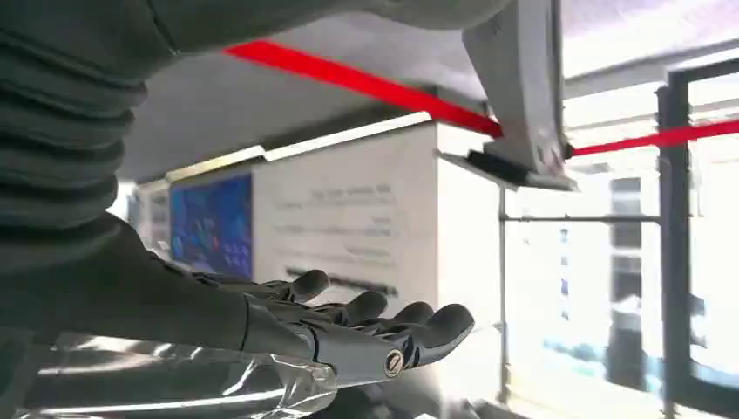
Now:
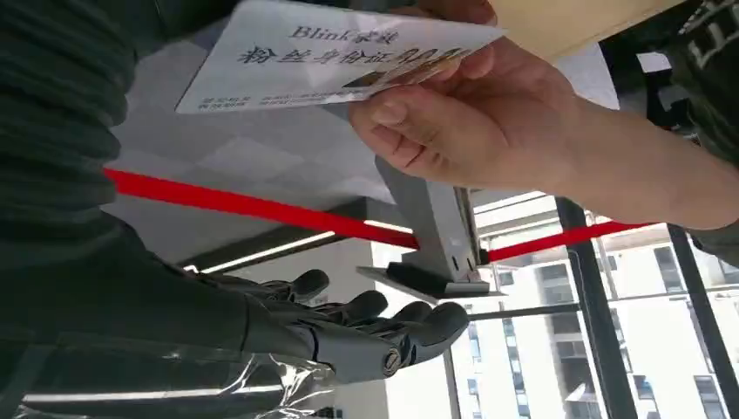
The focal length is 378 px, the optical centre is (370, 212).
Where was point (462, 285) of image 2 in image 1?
[543, 177]
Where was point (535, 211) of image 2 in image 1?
[630, 113]
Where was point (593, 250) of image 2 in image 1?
[687, 160]
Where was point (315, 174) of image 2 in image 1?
[387, 53]
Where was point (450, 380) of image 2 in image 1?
[497, 275]
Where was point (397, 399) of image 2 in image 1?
[445, 285]
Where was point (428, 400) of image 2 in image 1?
[473, 290]
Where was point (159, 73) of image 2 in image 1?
out of view
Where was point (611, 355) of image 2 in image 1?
[674, 274]
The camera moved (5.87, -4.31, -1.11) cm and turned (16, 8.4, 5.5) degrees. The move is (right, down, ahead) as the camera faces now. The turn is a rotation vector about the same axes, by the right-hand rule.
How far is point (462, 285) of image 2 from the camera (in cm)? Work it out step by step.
In image 1: (543, 177)
Lens distortion: small
Corrected for the turn = (543, 177) rotated by (-16, -8.4, -5.5) degrees = (482, 269)
Disparity in x = 482 − 462 = 20 px
Pixels from centre = 482 − 370 = 112 px
Depth = (focal length × move right − pixels from centre × move ahead) / disparity = (378 × 5.87 − 112 × (-1.11)) / 20 = (2218.86 − (-124.32)) / 20 = 2343.18 / 20 = 117.2 cm
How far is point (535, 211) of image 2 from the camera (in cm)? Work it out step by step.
In image 1: (630, 113)
Lens distortion: small
Corrected for the turn = (630, 113) rotated by (-16, -8.4, -5.5) degrees = (543, 205)
Disparity in x = 543 − 535 = 8 px, too small to triangulate
Depth ≈ 363.3 cm
